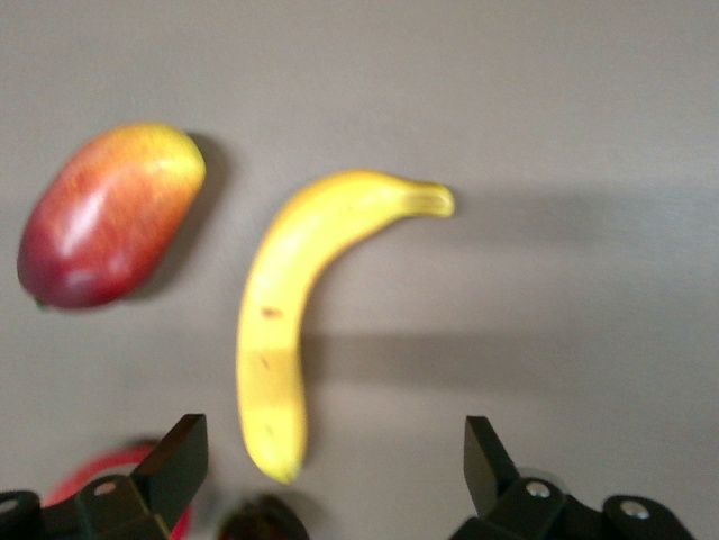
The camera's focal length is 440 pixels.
Need the closer of the spot at (537, 487) and the spot at (249, 396) to the camera. The spot at (537, 487)
Where along the depth axis is the banana @ (274, 326), counting from the camera? No need to be exact. Don't use digits. Two hundred twenty-six millimetres
Using depth, how far is the spot at (132, 131) from the banana @ (274, 326)? No need to be exact. Don't use digits. One hundred twenty-one millimetres
Is the distance from the camera to the spot at (132, 131) greater than the distance to the spot at (47, 500)? Return a boolean. False
Please tell me the depth of the spot at (36, 269) as seen from the camera. No need to be exact. Don't use digits. Two hundred eighteen millimetres
